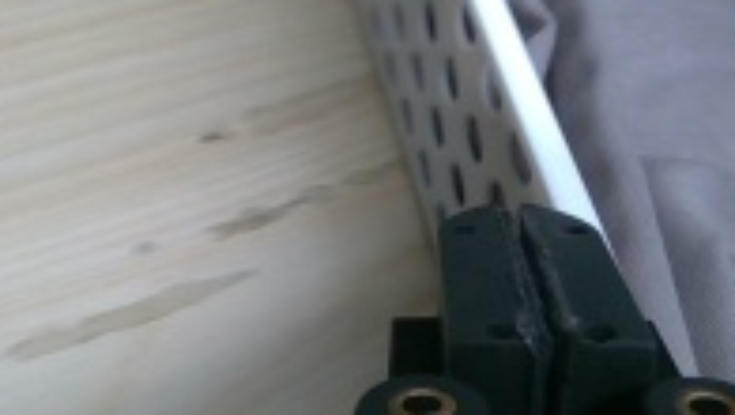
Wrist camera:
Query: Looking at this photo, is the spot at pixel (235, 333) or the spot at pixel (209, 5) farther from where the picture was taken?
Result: spot at pixel (209, 5)
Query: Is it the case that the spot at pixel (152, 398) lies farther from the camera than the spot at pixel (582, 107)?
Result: No
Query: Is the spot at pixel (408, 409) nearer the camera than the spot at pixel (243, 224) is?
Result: Yes
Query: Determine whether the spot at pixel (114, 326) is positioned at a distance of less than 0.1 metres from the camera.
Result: No
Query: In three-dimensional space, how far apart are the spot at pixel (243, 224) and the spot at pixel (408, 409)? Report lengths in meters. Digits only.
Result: 0.115
